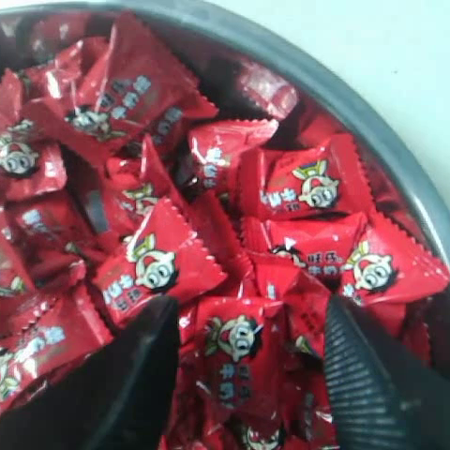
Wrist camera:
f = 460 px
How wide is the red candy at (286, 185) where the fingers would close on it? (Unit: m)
About 0.020 metres.
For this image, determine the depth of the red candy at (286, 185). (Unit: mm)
Somewhere near 138 millimetres.
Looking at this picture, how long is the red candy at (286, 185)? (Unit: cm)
Best guess, 3.8 centimetres.
